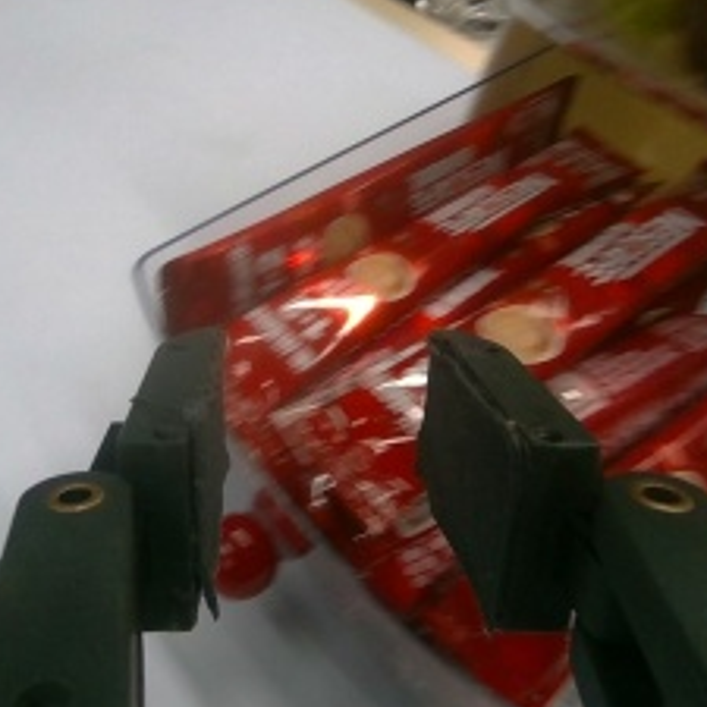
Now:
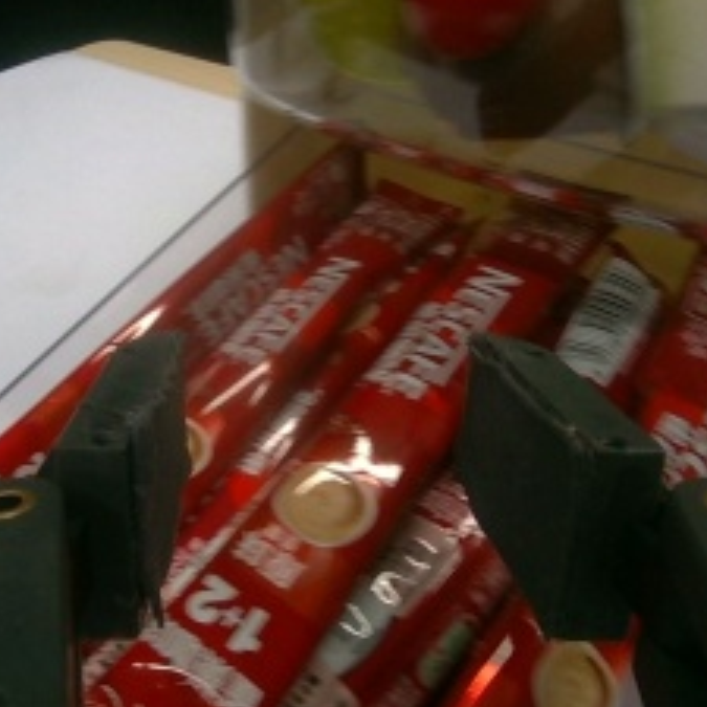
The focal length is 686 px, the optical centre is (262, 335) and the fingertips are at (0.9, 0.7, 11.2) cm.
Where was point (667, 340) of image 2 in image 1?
out of view
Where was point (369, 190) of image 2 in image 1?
[561, 136]
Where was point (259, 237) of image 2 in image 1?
[476, 138]
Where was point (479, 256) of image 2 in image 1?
[667, 200]
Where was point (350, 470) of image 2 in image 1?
[539, 319]
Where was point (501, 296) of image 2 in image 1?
[686, 232]
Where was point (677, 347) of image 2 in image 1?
out of view
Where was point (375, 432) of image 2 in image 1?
[569, 296]
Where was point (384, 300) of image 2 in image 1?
[564, 220]
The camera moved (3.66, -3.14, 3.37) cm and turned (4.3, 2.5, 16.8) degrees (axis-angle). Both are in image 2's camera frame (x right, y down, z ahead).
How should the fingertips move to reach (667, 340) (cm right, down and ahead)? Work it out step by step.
Match in image 1: out of view, so can't triangulate
Depth ≈ 13.1 cm
Right of the camera = (x − centre x) × depth / focal length = (667 − 262) × 13.1 / 686 = 7.7 cm
Down from the camera = (y − centre y) × depth / focal length = (340 − 335) × 13.1 / 686 = 0.1 cm
From the fingertips = (right, down, depth) − fingertips = (7.7, 0.1, 13.1) − (0.9, 0.7, 11.2) = (6.8, -0.6, 1.9) cm
Between the fingers? no
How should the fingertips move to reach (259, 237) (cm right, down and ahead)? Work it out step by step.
Match in image 1: (476, 138)
Lens distortion: small
Without the rotation = (476, 138) rotated by (-4.3, -2.5, -16.8) degrees = (384, 147)
Disparity in x = 384 − 259 = 125 px
Pixels from centre = 384 − 262 = 122 px
Depth = (focal length × move right − pixels from centre × move ahead) / disparity = (686 × 3.66 − 122 × 3.37) / 125 = (2510.76 − 411.14) / 125 = 2099.62 / 125 = 16.8 cm
Right of the camera = (x − centre x) × depth / focal length = (259 − 262) × 16.8 / 686 = -0.1 cm
Down from the camera = (y − centre y) × depth / focal length = (237 − 335) × 16.8 / 686 = -2.4 cm
From the fingertips = (right, down, depth) − fingertips = (-0.1, -2.4, 16.8) − (0.9, 0.7, 11.2) = (-1.0, -3.1, 5.6) cm
Between the fingers? no
